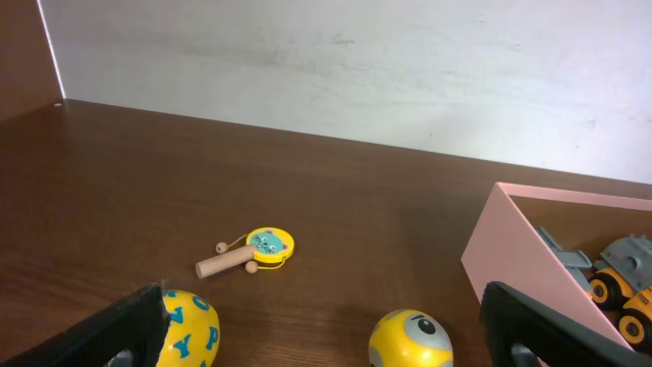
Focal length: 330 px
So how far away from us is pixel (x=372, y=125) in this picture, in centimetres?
Roughly 60.7 cm.
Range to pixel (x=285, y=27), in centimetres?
Roughly 53.6 cm.
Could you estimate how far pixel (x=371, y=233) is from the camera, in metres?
Roughly 0.395 m.
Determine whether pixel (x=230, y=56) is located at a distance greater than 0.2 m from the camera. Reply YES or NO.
YES.
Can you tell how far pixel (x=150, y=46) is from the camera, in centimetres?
Roughly 57.2 cm.
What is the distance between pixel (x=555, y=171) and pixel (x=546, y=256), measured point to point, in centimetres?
Roughly 46.8 cm.
